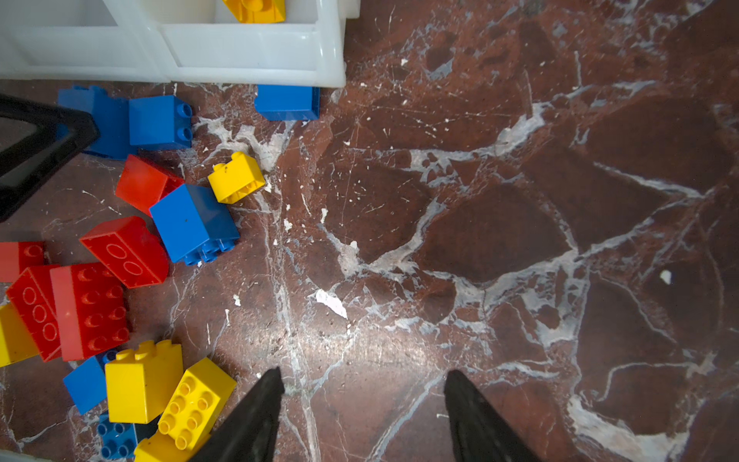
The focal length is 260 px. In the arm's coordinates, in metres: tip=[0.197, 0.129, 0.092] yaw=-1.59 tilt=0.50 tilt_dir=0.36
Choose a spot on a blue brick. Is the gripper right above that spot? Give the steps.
Blue brick: pixel (193, 222)
Where the gripper would land: (382, 309)
Gap right in the picture ≈ -0.118 m
Gap up in the picture ≈ 0.056 m
Picture right, in the arm's axes = (cos(yaw), sin(yaw)) = (cos(-1.59), sin(-1.59)) = (-0.019, -1.000)
Picture up, in the arm's axes = (-sin(yaw), cos(yaw)) = (1.000, -0.019)
Move = gap right × picture right + gap up × picture up = -0.118 × (-0.019, -1.000) + 0.056 × (1.000, -0.019) = (0.058, 0.117) m
Target = tip + move = (0.197, 0.129) + (0.058, 0.117) = (0.255, 0.246) m
Length of the move = √(0.058² + 0.117²) = 0.131 m
Lined up (within 0.02 m)? 0.131 ≥ 0.02, so no
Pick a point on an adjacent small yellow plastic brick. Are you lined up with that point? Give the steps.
Adjacent small yellow plastic brick: pixel (206, 385)
Where the gripper would land: (382, 309)
Gap right in the picture ≈ -0.123 m
Gap up in the picture ≈ -0.052 m
Picture right, in the arm's axes = (cos(yaw), sin(yaw)) = (cos(-1.59), sin(-1.59)) = (-0.019, -1.000)
Picture up, in the arm's axes = (-sin(yaw), cos(yaw)) = (1.000, -0.019)
Move = gap right × picture right + gap up × picture up = -0.123 × (-0.019, -1.000) + (-0.052) × (1.000, -0.019) = (-0.050, 0.124) m
Target = tip + move = (0.197, 0.129) + (-0.050, 0.124) = (0.147, 0.253) m
Length of the move = √((-0.050)² + 0.124²) = 0.134 m
Lined up (within 0.02 m)? 0.134 ≥ 0.02, so no
